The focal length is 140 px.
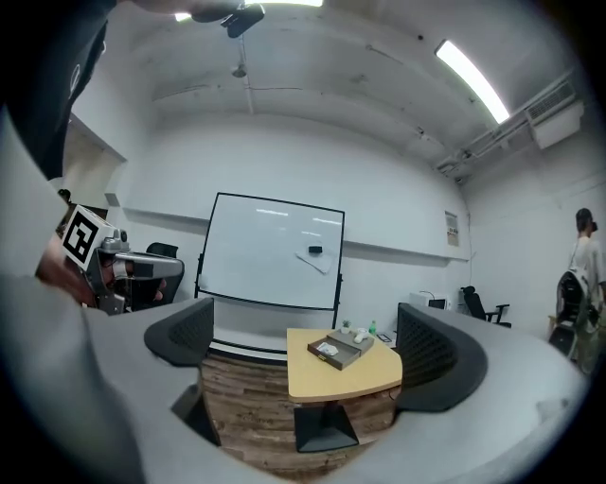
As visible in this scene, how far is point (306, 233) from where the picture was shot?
4.037ft

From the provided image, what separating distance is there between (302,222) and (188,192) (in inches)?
52.13

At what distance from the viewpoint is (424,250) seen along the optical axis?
5.377 feet

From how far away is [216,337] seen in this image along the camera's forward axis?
1.247 metres

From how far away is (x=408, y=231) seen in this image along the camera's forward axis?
164.2 centimetres

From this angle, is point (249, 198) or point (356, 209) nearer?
point (249, 198)

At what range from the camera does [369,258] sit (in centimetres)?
165.8

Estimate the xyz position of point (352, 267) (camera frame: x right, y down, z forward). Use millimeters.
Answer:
(568, 341, 1600)

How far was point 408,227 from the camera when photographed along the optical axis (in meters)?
1.653

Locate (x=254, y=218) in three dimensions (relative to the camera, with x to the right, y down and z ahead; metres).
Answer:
(-0.427, -0.173, 1.184)

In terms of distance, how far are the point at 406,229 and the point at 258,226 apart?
1.793 meters

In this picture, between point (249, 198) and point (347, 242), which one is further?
point (347, 242)

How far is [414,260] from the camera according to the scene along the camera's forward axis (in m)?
1.766

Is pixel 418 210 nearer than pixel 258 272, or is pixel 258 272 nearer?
pixel 258 272

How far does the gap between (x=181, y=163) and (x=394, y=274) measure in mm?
3096

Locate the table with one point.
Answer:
(340, 380)

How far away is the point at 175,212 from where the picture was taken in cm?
124.0

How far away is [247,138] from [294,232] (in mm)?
1399
